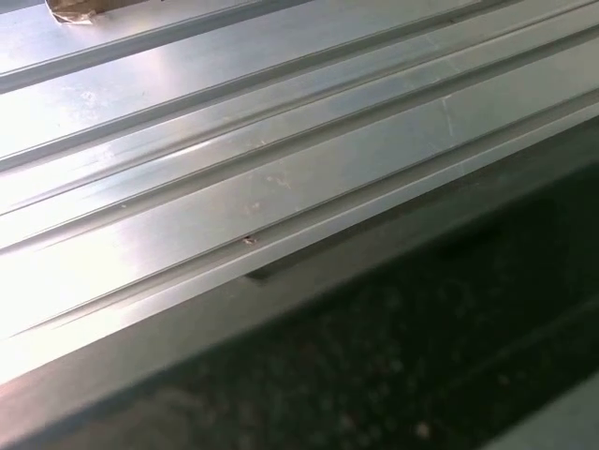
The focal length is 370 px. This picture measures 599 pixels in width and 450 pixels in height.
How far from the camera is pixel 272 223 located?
0.654 feet

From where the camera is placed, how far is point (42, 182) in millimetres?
181

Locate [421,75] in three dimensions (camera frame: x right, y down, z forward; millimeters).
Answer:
(73, -93, 222)

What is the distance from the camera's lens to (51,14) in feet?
0.611

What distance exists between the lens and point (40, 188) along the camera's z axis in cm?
18.1

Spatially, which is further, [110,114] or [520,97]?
[520,97]

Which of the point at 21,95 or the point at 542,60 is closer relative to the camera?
the point at 21,95

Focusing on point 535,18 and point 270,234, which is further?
point 535,18

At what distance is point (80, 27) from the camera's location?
0.619ft

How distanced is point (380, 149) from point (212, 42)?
110 mm

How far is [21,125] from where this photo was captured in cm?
18.1

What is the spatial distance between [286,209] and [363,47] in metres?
0.108

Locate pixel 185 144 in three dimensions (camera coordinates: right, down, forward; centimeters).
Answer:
(-6.0, -4.5, 19.5)

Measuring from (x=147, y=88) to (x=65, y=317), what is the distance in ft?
0.401

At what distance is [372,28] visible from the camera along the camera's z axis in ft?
0.722

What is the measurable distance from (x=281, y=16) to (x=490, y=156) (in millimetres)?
150

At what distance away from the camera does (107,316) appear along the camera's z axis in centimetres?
18.0

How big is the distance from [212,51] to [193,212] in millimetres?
89

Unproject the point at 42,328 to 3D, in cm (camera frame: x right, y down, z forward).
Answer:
(-12.3, 4.7, 17.5)

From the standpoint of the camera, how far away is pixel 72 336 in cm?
17.6

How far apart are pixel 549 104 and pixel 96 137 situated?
0.891 feet
